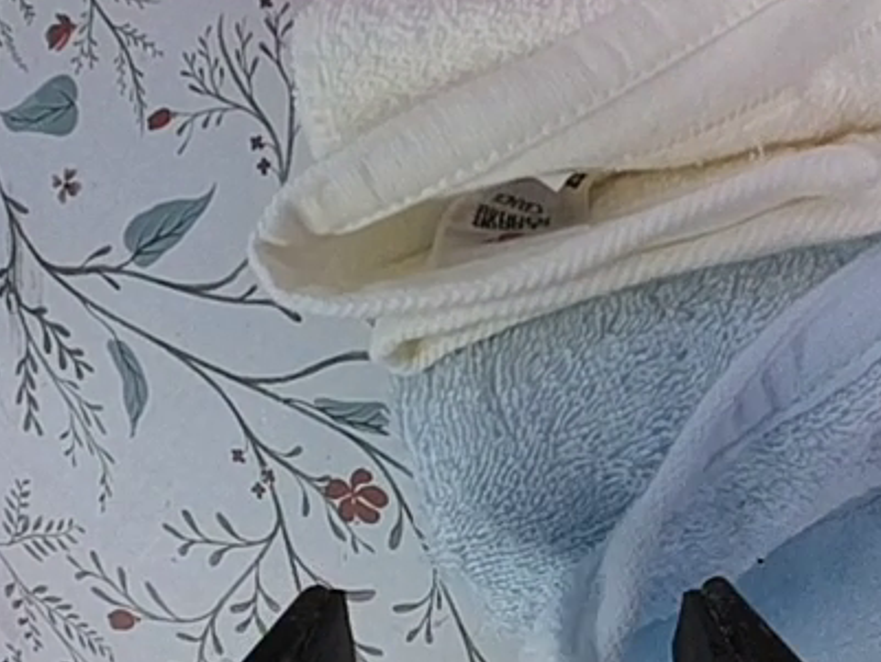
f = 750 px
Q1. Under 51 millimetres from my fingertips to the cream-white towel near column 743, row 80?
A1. no

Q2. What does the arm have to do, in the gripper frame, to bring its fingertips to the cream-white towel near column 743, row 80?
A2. 41 millimetres to the right; 58 millimetres up; 64 millimetres forward

